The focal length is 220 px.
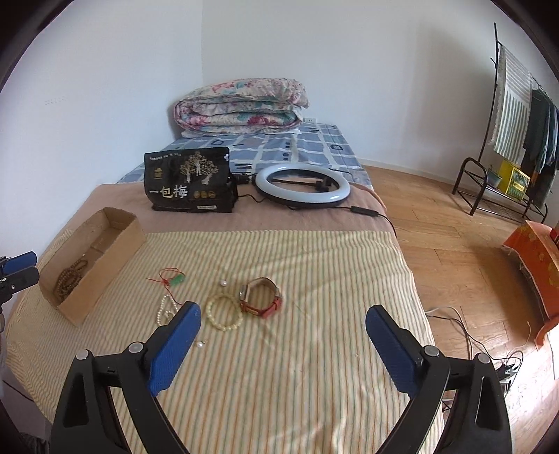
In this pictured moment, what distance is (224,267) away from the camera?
0.352 metres

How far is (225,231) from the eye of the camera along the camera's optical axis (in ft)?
1.412

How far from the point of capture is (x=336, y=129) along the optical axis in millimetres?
1243

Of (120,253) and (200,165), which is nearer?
(120,253)

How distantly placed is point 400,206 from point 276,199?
0.998 meters

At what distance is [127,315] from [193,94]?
1137 mm

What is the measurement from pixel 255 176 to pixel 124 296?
17.06 inches

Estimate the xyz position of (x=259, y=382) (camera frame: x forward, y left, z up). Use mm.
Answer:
(220, 26, -169)

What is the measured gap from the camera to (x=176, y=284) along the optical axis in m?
0.322

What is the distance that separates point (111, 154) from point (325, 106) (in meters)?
1.393

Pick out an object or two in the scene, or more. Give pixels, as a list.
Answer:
- wooden beads (70, 276)

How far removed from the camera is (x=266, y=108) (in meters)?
0.965

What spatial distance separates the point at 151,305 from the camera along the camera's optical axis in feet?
0.949

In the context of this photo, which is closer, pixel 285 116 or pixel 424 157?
pixel 285 116

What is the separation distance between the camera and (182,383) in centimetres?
20.7

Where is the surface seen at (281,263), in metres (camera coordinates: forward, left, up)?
(0.360, -0.001, -0.034)

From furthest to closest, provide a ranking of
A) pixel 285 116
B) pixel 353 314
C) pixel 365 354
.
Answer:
1. pixel 285 116
2. pixel 353 314
3. pixel 365 354

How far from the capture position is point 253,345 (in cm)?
25.7
